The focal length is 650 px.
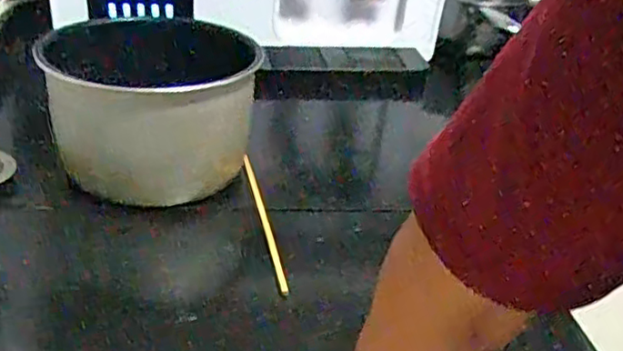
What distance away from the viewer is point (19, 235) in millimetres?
611

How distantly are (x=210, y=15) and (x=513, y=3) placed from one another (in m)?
0.512

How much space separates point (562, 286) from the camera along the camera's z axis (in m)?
0.375

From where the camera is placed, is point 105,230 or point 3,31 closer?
point 105,230

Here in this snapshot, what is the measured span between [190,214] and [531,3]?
0.768 m

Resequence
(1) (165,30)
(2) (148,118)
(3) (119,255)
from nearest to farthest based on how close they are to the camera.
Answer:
(2) (148,118), (3) (119,255), (1) (165,30)

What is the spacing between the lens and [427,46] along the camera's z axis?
1.033 m

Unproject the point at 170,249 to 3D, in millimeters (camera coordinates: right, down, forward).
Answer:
(-146, 76, 662)

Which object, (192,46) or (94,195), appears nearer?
(94,195)

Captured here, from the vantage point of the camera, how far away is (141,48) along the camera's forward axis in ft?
2.327

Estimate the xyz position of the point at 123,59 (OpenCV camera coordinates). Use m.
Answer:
(-0.206, -0.126, 0.710)

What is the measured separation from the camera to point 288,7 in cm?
96.2

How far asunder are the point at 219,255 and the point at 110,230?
122mm

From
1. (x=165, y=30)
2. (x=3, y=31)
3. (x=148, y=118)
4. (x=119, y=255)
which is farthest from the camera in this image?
(x=3, y=31)

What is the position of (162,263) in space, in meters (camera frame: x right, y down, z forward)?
(-0.155, 0.091, 0.664)

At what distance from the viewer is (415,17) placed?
1.005 meters

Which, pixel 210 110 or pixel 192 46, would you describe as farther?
pixel 192 46

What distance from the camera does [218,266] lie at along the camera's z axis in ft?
2.275

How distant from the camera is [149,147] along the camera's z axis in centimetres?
60.5

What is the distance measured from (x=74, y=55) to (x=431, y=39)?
1.872ft

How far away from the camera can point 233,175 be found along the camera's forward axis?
67.7 centimetres

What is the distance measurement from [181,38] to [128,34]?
0.188 feet

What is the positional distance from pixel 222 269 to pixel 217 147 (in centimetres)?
13.7
